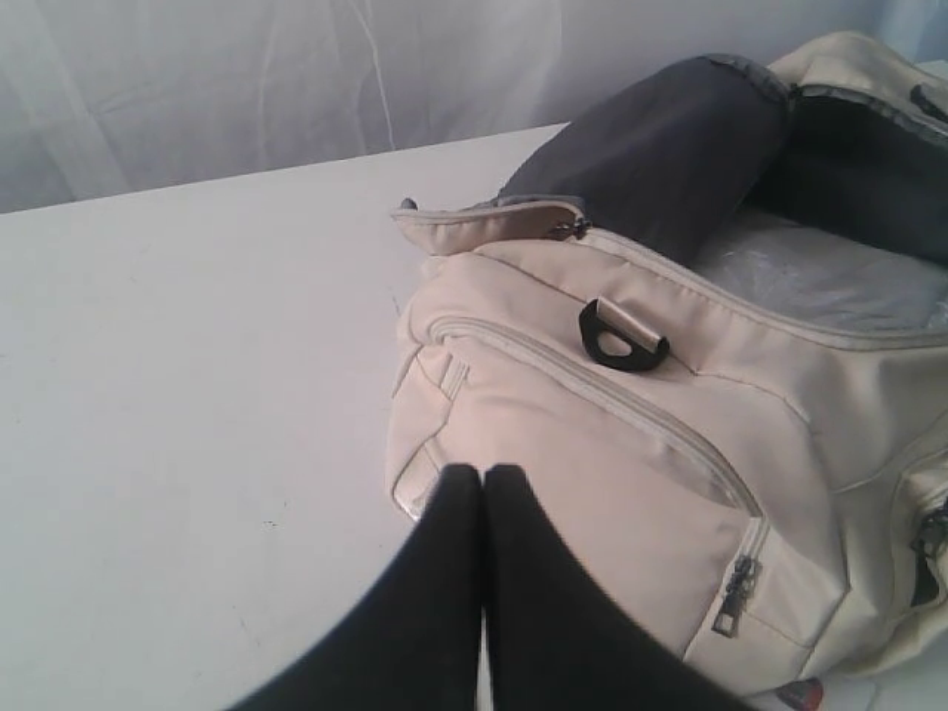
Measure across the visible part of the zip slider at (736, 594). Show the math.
Real span ≈ 4.4 cm
Opposite edges: (722, 634), (750, 557)
Span in the image = √((750 − 722)² + (634 − 557)²) = 82 px
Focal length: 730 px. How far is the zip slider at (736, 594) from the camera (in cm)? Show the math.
Distance = focal length × real span / span in the image = 730 × 4.4 / 82 = 39.2 cm
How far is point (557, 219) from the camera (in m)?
0.405
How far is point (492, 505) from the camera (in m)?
0.099
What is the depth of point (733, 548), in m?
0.383
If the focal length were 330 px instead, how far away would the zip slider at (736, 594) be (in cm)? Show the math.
Distance = focal length × real span / span in the image = 330 × 4.4 / 82 = 17.7 cm
